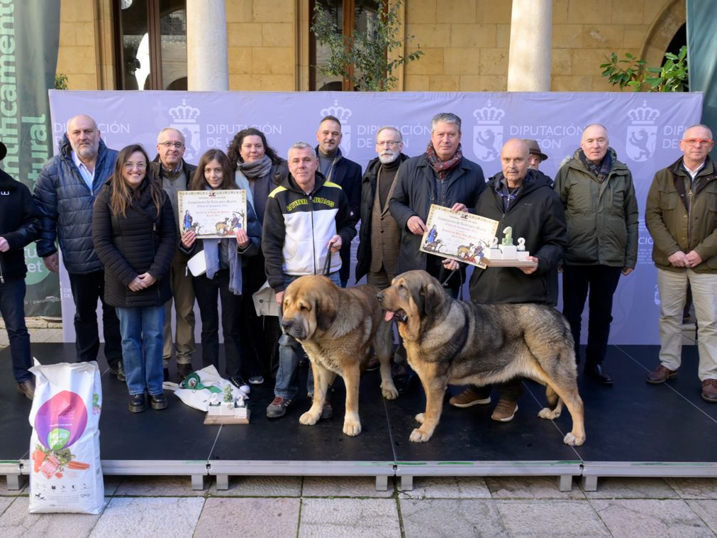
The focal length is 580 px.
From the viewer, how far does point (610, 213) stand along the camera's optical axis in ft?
17.2

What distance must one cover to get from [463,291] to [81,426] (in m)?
4.59

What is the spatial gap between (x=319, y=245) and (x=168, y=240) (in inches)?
48.2

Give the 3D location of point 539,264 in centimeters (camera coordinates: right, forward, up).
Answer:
(139, 455, 4)

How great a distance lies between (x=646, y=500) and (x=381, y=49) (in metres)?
8.07

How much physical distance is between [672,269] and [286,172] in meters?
3.59

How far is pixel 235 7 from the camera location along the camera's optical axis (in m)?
11.5

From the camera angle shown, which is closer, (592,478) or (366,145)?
(592,478)

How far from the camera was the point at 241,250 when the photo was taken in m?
5.03

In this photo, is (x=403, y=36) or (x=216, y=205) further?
(x=403, y=36)

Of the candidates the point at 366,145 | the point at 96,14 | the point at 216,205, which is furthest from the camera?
the point at 96,14

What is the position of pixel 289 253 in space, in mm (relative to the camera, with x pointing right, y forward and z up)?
(-565, 4751, 125)

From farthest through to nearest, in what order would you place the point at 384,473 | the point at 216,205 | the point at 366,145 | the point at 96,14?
the point at 96,14
the point at 366,145
the point at 216,205
the point at 384,473

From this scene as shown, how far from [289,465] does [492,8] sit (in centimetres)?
1060

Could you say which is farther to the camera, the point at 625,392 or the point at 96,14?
the point at 96,14

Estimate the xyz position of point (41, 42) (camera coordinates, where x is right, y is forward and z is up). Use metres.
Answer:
(-3.73, 6.72, 2.67)

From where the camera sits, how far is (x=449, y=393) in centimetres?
537

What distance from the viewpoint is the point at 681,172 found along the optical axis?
525 centimetres

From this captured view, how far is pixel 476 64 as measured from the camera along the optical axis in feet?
39.0

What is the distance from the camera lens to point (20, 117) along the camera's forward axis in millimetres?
6824

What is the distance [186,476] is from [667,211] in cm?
463

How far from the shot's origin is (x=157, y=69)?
12299 mm

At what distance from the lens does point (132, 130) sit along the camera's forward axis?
258 inches
